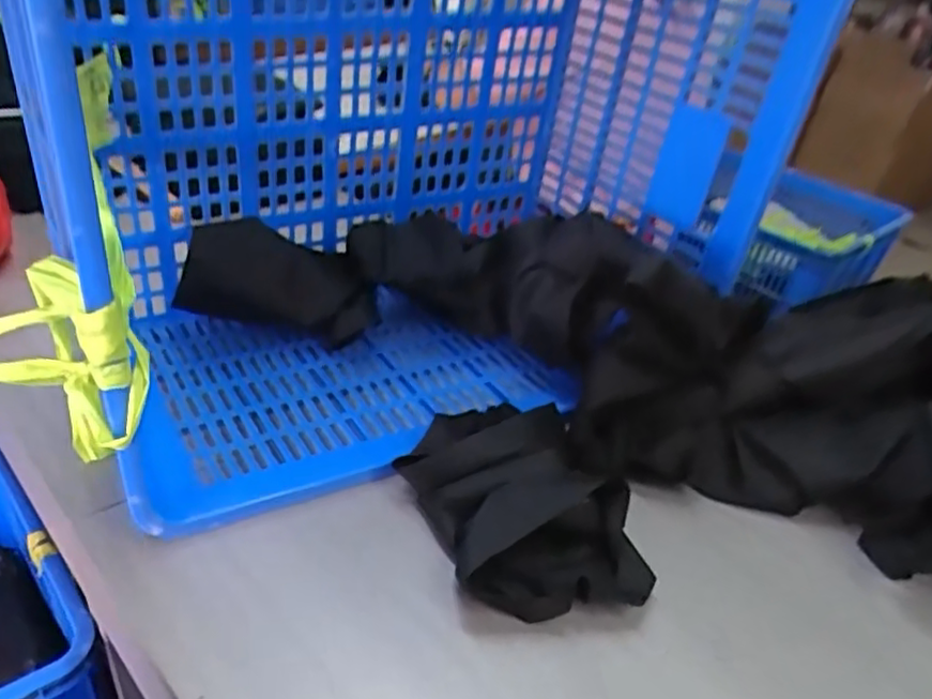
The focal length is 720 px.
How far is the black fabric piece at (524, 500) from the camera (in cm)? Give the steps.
Endpoints: (397, 460), (649, 595)
Actual span: about 23.1 cm
Apparent span = sqrt((649 - 397)^2 + (595 - 460)^2) = 286 px
Depth = focal length * actual span / apparent span = 720 * 23.1 / 286 = 58.2 cm
